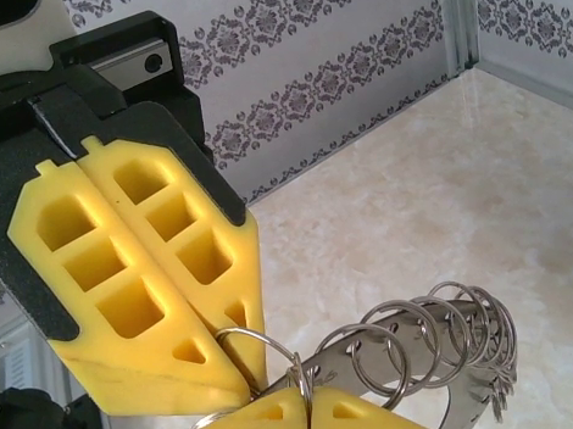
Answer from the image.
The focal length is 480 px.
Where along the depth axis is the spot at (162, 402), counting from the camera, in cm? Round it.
Roughly 10 centimetres from the viewpoint.

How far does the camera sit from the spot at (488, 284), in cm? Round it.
50 centimetres or so.

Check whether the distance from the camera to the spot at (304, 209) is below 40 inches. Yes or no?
yes

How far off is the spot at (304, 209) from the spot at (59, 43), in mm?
The distance is about 553 millimetres.

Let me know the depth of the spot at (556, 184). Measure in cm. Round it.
Somewhere near 56 centimetres.

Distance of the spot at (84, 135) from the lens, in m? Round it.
Around 0.12 metres.

